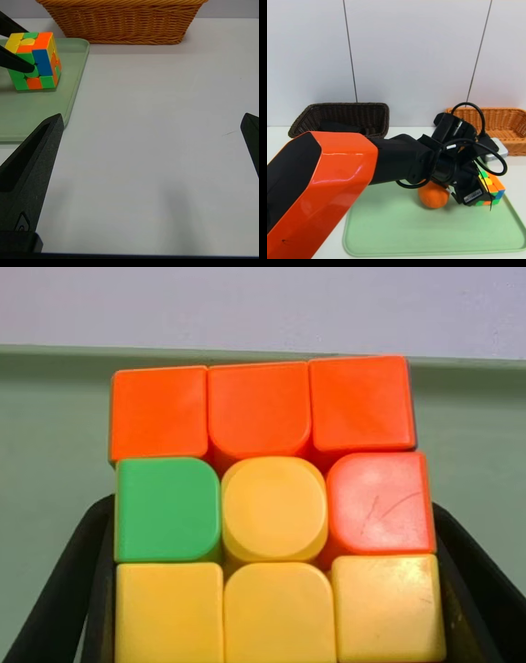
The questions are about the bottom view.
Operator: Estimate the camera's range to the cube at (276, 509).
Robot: Its depth is about 10.8 centimetres.
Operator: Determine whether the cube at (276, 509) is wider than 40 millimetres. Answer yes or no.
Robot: no
